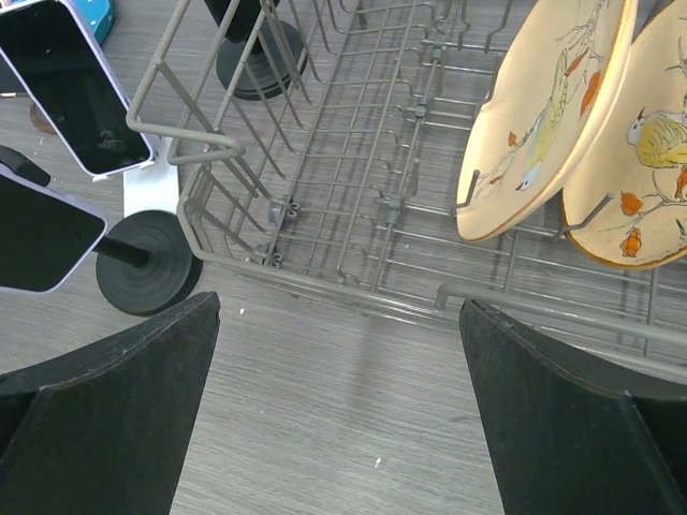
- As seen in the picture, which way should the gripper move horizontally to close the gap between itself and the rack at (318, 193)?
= left
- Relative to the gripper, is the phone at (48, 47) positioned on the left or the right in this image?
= left
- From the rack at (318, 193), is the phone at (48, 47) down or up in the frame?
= up
